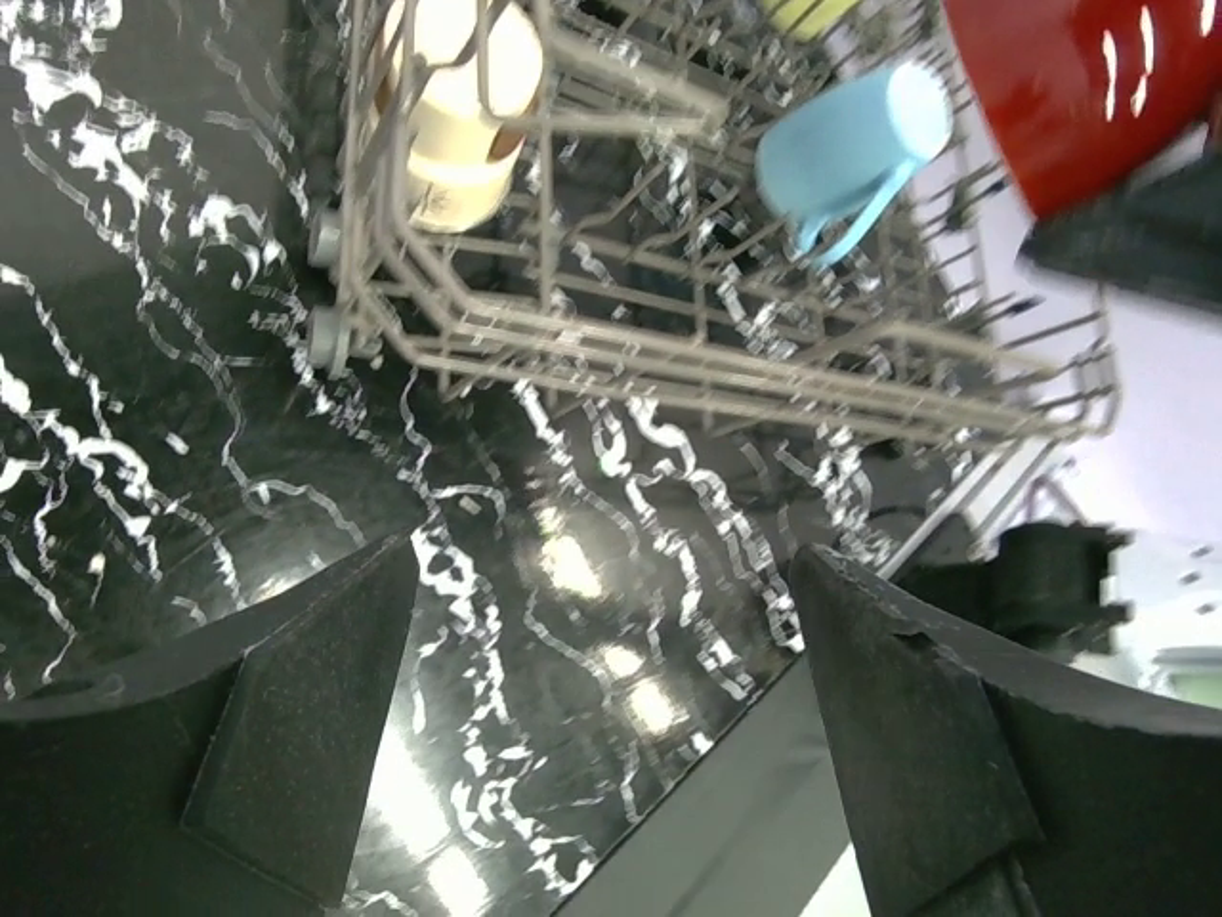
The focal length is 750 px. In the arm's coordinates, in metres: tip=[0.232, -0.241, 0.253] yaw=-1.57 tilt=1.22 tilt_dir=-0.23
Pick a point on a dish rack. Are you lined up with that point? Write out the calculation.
Dish rack: pixel (652, 285)
Where the gripper would land, going straight down: (331, 629)
Gap right in the picture ≈ 0.181 m
Gap up in the picture ≈ 0.235 m
Picture right, in the arm's axes = (cos(yaw), sin(yaw)) = (cos(-1.57), sin(-1.57)) = (0.001, -1.000)
Picture up, in the arm's axes = (-sin(yaw), cos(yaw)) = (1.000, 0.001)
Move = gap right × picture right + gap up × picture up = 0.181 × (0.001, -1.000) + 0.235 × (1.000, 0.001) = (0.235, -0.181) m
New position = tip + move = (0.232, -0.241) + (0.235, -0.181) = (0.467, -0.422) m
Length of the move = √(0.235² + (-0.181)²) = 0.297 m
Lined up (within 0.02 m)? 0.297 ≥ 0.02, so no
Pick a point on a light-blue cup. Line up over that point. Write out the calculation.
Light-blue cup: pixel (846, 151)
Where the gripper would land, going straight down: (331, 629)
Gap right in the picture ≈ 0.257 m
Gap up in the picture ≈ 0.303 m
Picture right, in the arm's axes = (cos(yaw), sin(yaw)) = (cos(-1.57), sin(-1.57)) = (0.001, -1.000)
Picture up, in the arm's axes = (-sin(yaw), cos(yaw)) = (1.000, 0.001)
Move = gap right × picture right + gap up × picture up = 0.257 × (0.001, -1.000) + 0.303 × (1.000, 0.001) = (0.303, -0.257) m
New position = tip + move = (0.232, -0.241) + (0.303, -0.257) = (0.535, -0.498) m
Length of the move = √(0.303² + (-0.257)²) = 0.397 m
Lined up already (within 0.02 m)? 0.397 ≥ 0.02, so no
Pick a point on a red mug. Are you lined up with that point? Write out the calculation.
Red mug: pixel (1089, 85)
Where the gripper would land, going straight down: (331, 629)
Gap right in the picture ≈ 0.163 m
Gap up in the picture ≈ 0.169 m
Picture right, in the arm's axes = (cos(yaw), sin(yaw)) = (cos(-1.57), sin(-1.57)) = (0.001, -1.000)
Picture up, in the arm's axes = (-sin(yaw), cos(yaw)) = (1.000, 0.001)
Move = gap right × picture right + gap up × picture up = 0.163 × (0.001, -1.000) + 0.169 × (1.000, 0.001) = (0.169, -0.163) m
New position = tip + move = (0.232, -0.241) + (0.169, -0.163) = (0.401, -0.404) m
Length of the move = √(0.169² + (-0.163)²) = 0.235 m
Lined up (within 0.02 m)? 0.235 ≥ 0.02, so no
